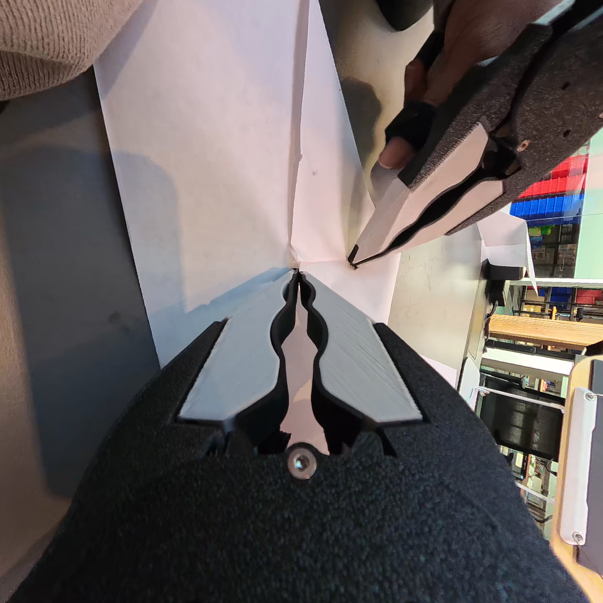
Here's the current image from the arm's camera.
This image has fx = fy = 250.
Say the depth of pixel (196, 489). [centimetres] About 4.8 centimetres.
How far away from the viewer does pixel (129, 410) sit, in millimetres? It's 66 millimetres away.
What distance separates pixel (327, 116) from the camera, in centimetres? It's roughly 16.4 centimetres from the lens.
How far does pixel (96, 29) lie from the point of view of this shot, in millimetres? It's roughly 68 millimetres from the lens.
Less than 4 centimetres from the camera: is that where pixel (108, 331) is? No.
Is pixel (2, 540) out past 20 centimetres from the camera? No.
